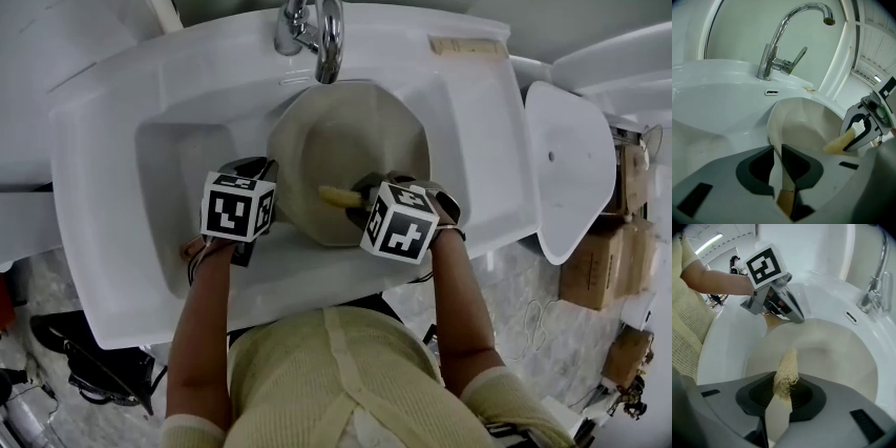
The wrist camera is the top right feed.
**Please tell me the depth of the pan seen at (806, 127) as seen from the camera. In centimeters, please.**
About 27.9 cm

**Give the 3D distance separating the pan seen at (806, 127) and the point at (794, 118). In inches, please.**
About 2.5 in

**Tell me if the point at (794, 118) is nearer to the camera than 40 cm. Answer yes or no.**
Yes

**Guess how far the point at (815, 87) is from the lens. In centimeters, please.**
About 102.1 cm

